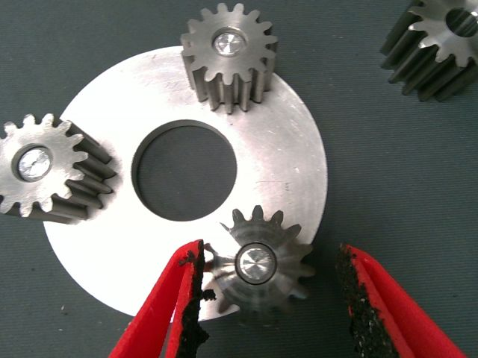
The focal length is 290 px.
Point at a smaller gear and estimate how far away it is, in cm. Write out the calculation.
Location: (258, 274)
Edges: (213, 274), (307, 254)
Size in the image = √((307 - 213)² + (274 - 254)²) = 96 px
Real size ≈ 3.3 cm
Distance from the camera = focal length · real size / size in the image = 290 · 3.3 / 96 = 10.0 cm
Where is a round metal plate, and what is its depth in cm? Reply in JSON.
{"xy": [115, 253], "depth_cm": 13.1}
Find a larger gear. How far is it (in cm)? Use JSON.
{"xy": [430, 48], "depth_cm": 13.5}
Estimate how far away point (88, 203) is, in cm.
12.5
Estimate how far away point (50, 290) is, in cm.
13.3
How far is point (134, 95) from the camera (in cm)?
14.7
